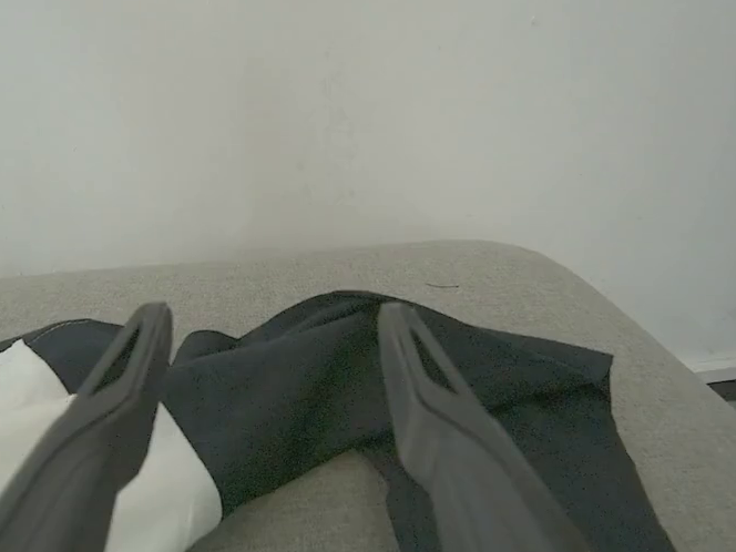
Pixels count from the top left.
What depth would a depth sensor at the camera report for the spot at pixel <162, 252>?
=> 19.5 inches
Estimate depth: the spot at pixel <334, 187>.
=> 19.8 inches
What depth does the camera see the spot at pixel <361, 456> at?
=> 9.2 inches
